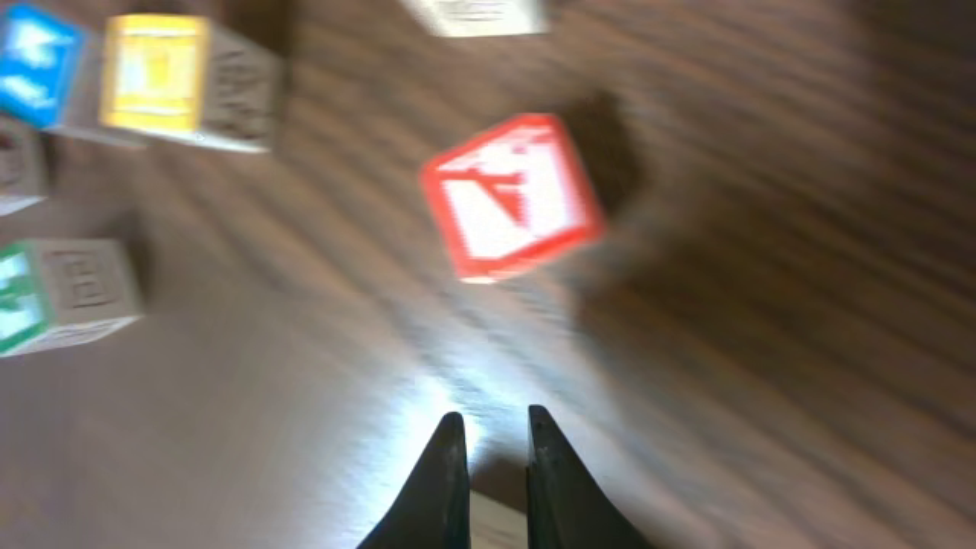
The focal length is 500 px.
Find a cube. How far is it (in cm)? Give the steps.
Position in the image: (507, 185)
Endpoints: (482, 135), (539, 263)
Span in the image = sqrt((539 - 482)**2 + (263 - 135)**2) = 140 px
Real span ~ 3.0 cm
Distance = focal length * real span / span in the image = 500 * 3.0 / 140 = 10.7 cm
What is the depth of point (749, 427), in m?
0.12
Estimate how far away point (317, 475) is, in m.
0.16
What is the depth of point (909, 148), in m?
0.11
